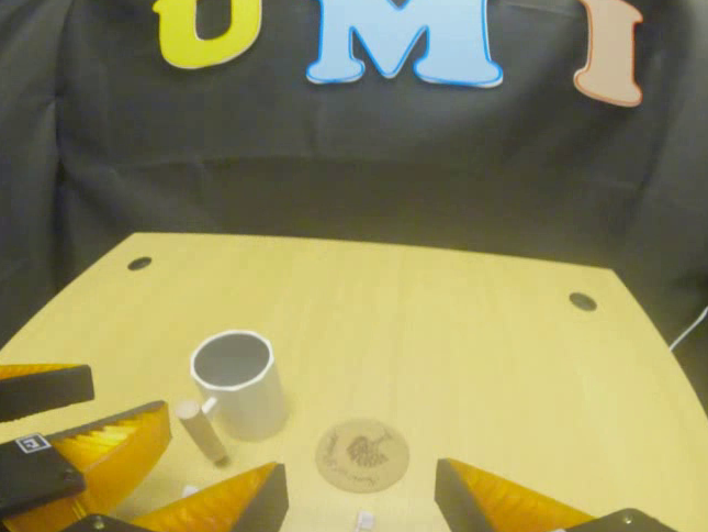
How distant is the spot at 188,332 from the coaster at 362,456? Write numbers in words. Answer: thirty-one centimetres
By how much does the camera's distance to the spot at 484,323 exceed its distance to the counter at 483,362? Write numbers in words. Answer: seven centimetres
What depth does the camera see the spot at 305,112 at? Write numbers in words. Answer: sixty-six centimetres
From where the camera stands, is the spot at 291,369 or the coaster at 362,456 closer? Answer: the coaster at 362,456
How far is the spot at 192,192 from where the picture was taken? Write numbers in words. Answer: seventy-nine centimetres
